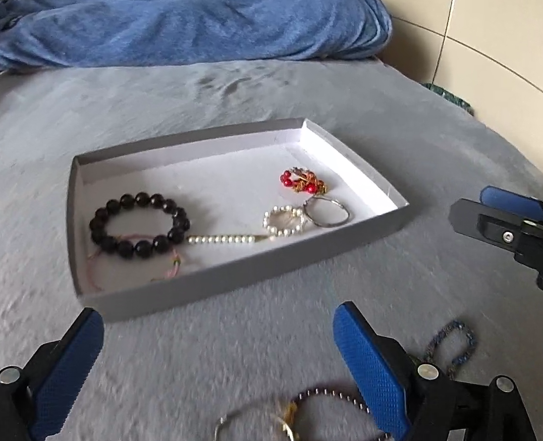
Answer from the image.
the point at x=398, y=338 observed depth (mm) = 216
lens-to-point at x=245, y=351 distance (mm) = 194
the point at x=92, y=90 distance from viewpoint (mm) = 504
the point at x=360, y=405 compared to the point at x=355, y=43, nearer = point at x=360, y=405
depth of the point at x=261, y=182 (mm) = 333
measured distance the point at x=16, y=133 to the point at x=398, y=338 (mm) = 567
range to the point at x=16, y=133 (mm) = 355
